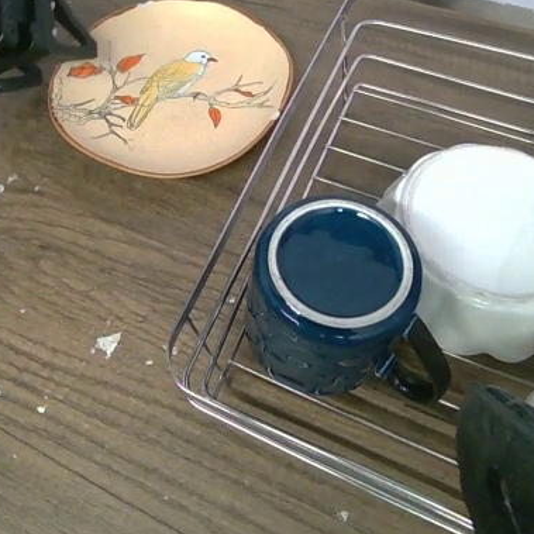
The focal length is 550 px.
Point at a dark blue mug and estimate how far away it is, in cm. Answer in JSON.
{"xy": [337, 276], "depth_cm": 26.4}
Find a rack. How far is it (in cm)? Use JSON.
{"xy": [421, 69], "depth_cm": 47.8}
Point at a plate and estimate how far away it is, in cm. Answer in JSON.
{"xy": [186, 83], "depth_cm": 47.1}
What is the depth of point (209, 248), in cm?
40.3
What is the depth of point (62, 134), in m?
0.430
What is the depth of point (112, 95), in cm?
47.1
